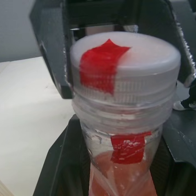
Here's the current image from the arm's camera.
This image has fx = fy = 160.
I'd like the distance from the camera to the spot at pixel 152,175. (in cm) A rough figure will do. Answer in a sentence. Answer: Measured from the camera, the spot at pixel 152,175 is 7 centimetres away.
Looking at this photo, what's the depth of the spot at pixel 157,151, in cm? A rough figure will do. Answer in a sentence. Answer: Looking through the camera, the spot at pixel 157,151 is about 6 centimetres away.
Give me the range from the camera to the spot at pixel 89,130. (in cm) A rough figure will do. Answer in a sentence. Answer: The spot at pixel 89,130 has a depth from the camera of 6 centimetres.
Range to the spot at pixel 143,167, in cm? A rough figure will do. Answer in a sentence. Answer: In this image, the depth of the spot at pixel 143,167 is roughly 6 centimetres.
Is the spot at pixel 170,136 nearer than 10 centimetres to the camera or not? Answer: Yes
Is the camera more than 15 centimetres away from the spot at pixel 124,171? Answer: No
